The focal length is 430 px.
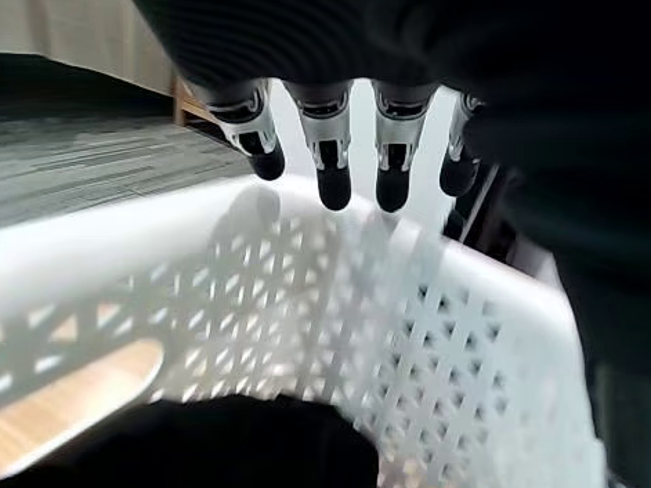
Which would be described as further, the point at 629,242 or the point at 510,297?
the point at 510,297

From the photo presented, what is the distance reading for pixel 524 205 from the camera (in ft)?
0.238

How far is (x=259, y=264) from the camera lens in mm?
237

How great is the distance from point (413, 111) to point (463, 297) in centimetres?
11.3

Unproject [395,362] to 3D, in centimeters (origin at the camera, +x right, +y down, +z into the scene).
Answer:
(4.1, 6.9, 24.6)

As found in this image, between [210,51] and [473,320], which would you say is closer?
[210,51]

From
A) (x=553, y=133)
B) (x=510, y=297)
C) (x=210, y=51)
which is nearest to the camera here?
(x=553, y=133)

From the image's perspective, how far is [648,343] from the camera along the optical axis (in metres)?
0.067

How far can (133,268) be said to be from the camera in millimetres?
184

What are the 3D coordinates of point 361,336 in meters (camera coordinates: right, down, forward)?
(0.022, 0.055, 0.255)

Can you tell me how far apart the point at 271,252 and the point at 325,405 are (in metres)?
0.112

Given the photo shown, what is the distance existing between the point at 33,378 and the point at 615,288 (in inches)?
7.37

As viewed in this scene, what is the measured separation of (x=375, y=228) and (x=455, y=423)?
11.5 cm

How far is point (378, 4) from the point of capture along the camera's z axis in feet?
0.208

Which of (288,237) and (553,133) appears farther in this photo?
(288,237)

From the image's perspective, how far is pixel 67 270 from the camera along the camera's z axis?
0.167 m

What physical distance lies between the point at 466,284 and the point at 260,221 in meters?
0.110

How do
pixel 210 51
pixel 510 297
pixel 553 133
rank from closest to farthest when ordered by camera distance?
pixel 553 133 → pixel 210 51 → pixel 510 297

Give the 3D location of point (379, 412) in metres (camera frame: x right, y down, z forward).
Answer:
(0.033, 0.103, 0.258)

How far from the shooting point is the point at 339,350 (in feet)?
0.881

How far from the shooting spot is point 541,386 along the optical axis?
0.633 ft

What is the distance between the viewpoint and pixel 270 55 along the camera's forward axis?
81mm

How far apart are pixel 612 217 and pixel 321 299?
0.211 meters
